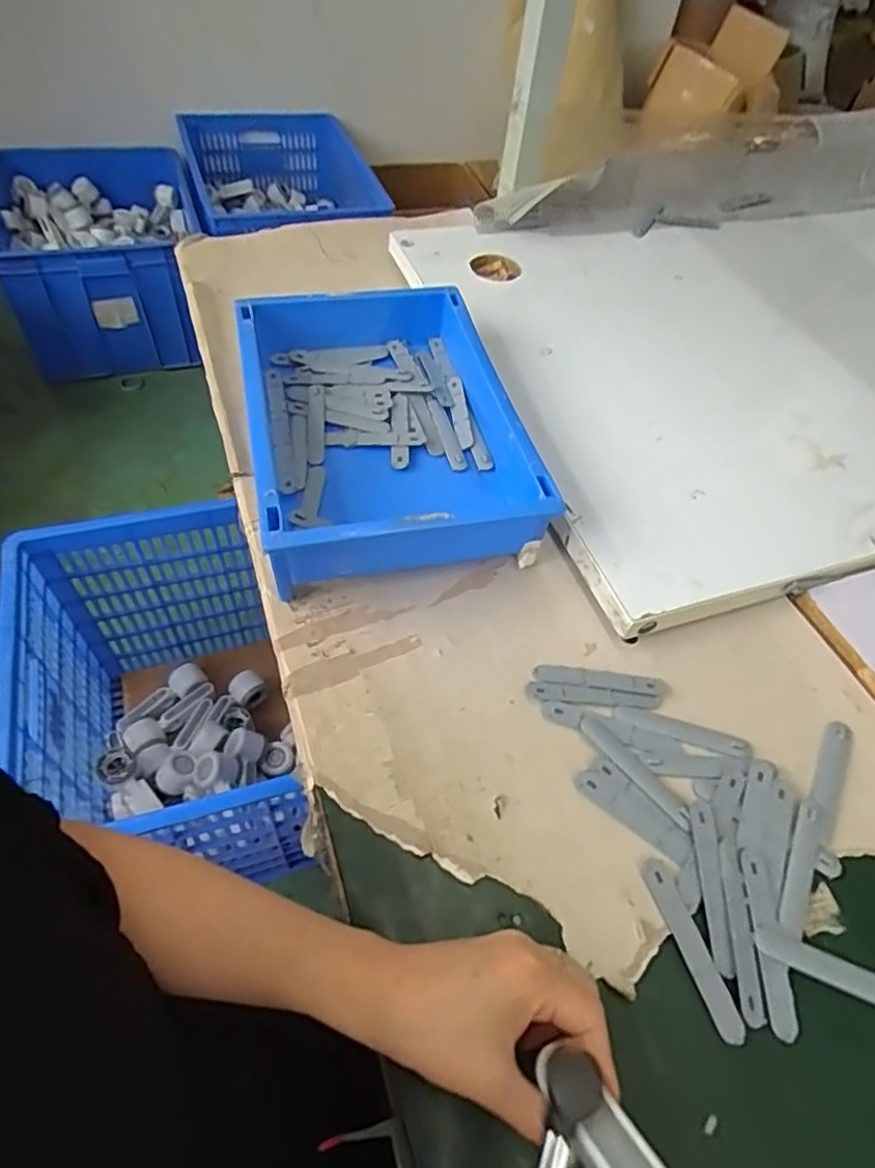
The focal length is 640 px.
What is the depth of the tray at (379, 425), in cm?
55.1
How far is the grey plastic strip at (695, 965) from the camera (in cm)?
36.7
